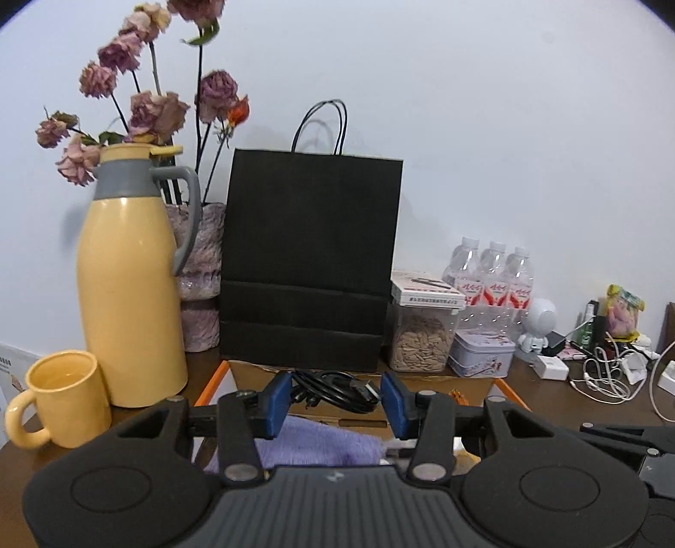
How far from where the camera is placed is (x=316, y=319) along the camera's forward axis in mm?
478

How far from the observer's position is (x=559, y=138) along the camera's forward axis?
543 mm

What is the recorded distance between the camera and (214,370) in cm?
43.9

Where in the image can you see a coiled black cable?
(332,391)

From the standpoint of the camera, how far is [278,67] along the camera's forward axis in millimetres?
498

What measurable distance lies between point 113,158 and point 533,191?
725 mm

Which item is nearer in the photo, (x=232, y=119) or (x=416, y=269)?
(x=232, y=119)

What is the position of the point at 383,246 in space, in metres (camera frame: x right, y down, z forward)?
(0.066, -0.040, 0.456)

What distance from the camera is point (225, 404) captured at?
9.1 centimetres

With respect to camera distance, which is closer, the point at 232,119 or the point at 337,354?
the point at 232,119

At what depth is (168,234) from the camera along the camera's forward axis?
34.1 cm

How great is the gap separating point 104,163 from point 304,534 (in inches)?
15.71

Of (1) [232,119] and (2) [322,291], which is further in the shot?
(2) [322,291]

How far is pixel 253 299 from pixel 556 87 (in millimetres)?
797

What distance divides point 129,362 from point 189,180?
0.220 meters

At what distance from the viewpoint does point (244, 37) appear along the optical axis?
0.478m

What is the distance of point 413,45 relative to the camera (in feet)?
1.631

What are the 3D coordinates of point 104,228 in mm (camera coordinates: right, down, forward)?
(-255, -56, 280)
